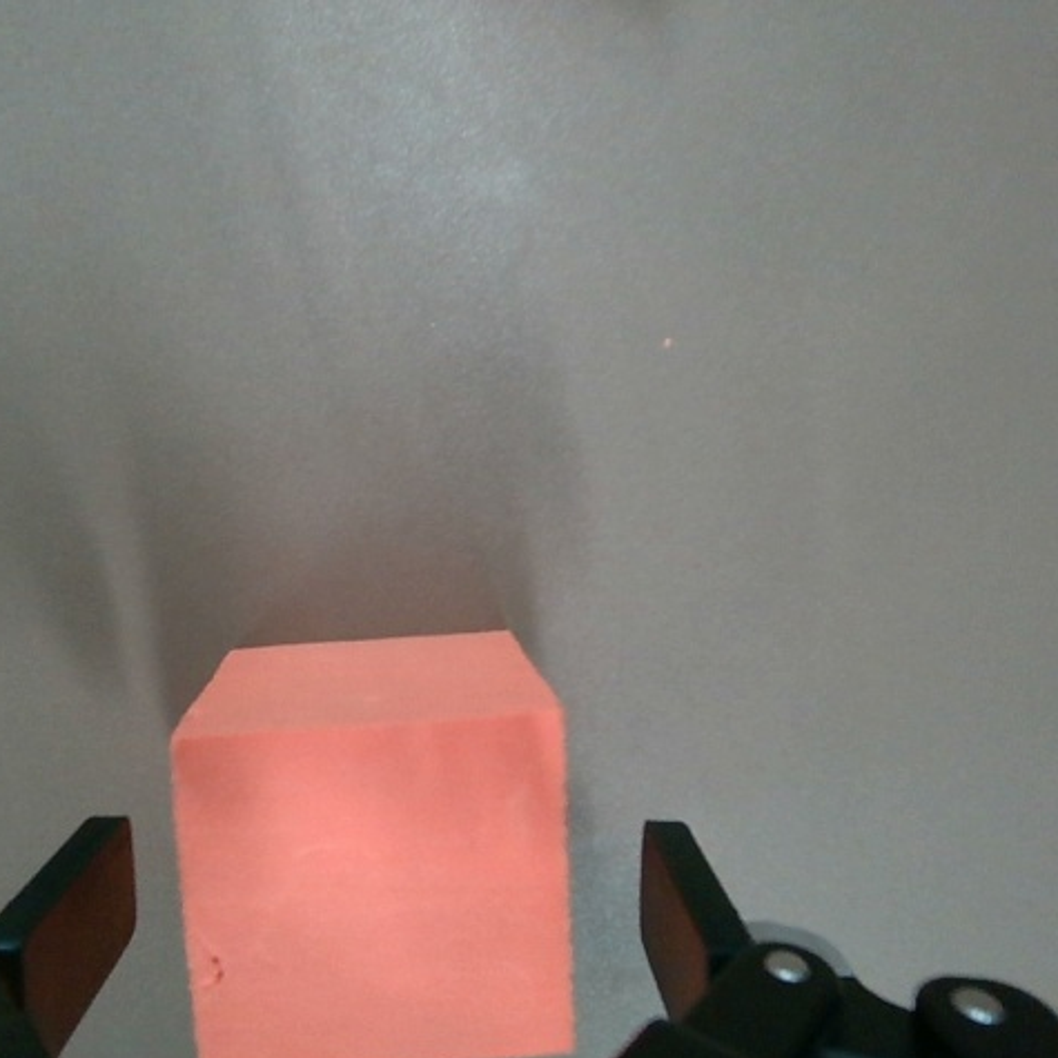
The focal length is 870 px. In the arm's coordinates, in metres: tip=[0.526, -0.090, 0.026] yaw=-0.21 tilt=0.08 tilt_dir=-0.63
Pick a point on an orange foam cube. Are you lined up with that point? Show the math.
Orange foam cube: pixel (373, 856)
Going straight down, the gripper lands at: (387, 870)
Gap right in the picture ~ -0.003 m
Gap up in the picture ~ 0.017 m
Picture right, in the arm's axes = (cos(yaw), sin(yaw)) = (cos(-0.21), sin(-0.21)) = (0.978, -0.208)
Picture up, in the arm's axes = (-sin(yaw), cos(yaw)) = (0.208, 0.978)
Move = gap right * picture right + gap up * picture up = -0.003 * (0.978, -0.208) + 0.017 * (0.208, 0.978) = (0.001, 0.017) m
New position = tip + move = (0.526, -0.090) + (0.001, 0.017) = (0.527, -0.073) m
Length of the move = sqrt(0.001**2 + 0.017**2) = 0.017 m
Lined up (within 0.02 m)? 0.017 < 0.02, so yes
